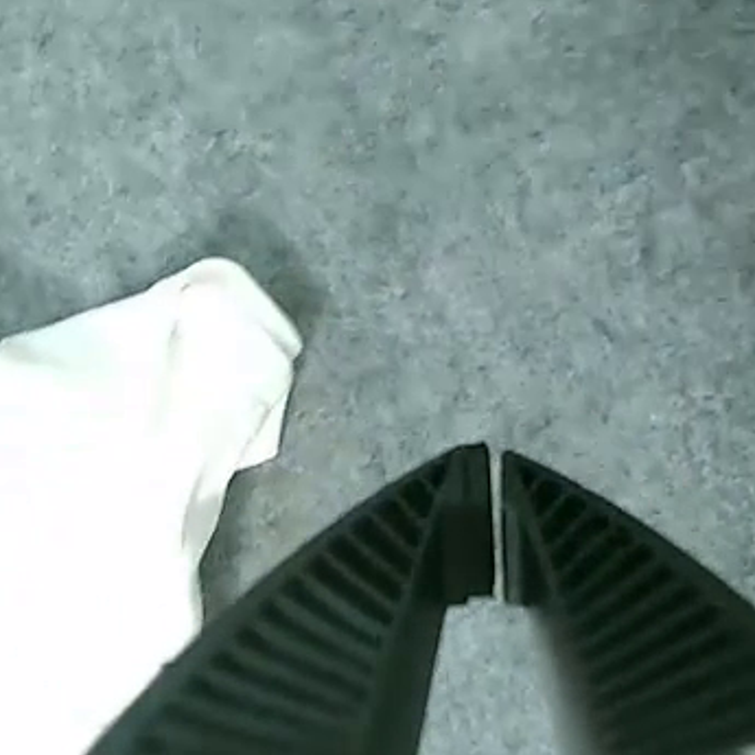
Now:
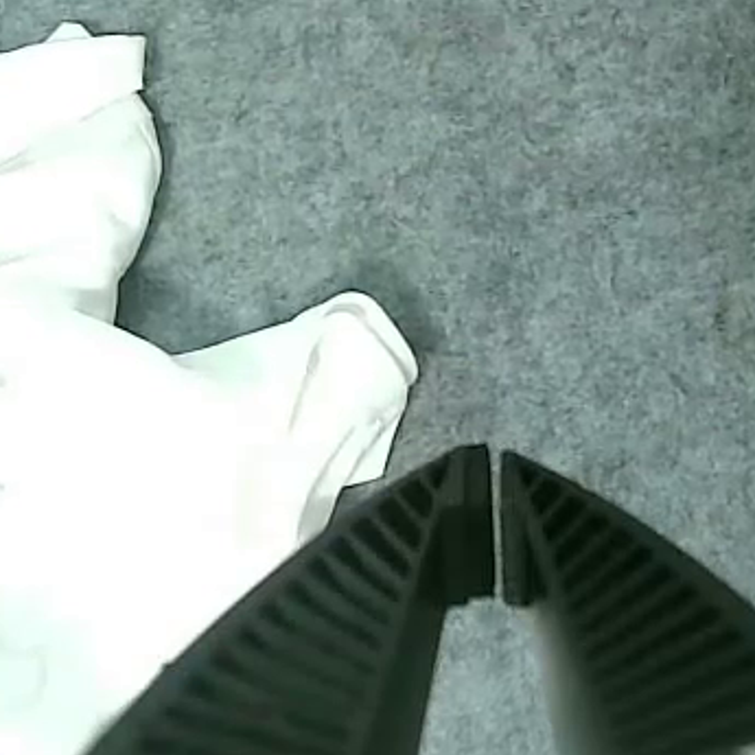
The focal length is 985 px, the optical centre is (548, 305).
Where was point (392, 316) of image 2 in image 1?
[264, 278]
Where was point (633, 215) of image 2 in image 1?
[538, 137]
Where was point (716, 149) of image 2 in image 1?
[631, 52]
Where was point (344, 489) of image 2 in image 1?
[236, 473]
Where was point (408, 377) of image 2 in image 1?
[289, 352]
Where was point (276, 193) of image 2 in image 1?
[105, 134]
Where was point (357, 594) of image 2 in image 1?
on the gripper
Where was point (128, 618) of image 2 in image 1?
[9, 628]
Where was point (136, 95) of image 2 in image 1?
out of view
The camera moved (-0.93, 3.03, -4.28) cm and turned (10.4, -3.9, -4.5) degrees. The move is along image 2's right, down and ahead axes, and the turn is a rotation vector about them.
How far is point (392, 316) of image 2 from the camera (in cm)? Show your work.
Same point in image 1: (264, 278)
Lens distortion: small
Corrected for the turn = (264, 278) rotated by (-10.4, 3.9, 4.5) degrees = (329, 437)
Disparity in y = 437 - 316 = 121 px
Pixels from centre = 437 - 305 = 132 px
Depth = (focal length · move down - pixels from centre · move ahead) / disparity = (985 · 3.03 - 132 · (-4.28)) / 121 = (2984.55 - (-564.96)) / 121 = 3549.51 / 121 = 29.3 cm
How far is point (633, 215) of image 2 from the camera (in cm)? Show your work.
Same point in image 1: (538, 137)
Lens distortion: small
Corrected for the turn = (538, 137) rotated by (-10.4, 3.9, 4.5) degrees = (611, 319)
Disparity in y = 319 - 215 = 104 px
Pixels from centre = 319 - 305 = 14 px
Depth = (focal length · move down - pixels from centre · move ahead) / disparity = (985 · 3.03 - 14 · (-4.28)) / 104 = (2984.55 - (-59.92)) / 104 = 3044.47 / 104 = 29.3 cm
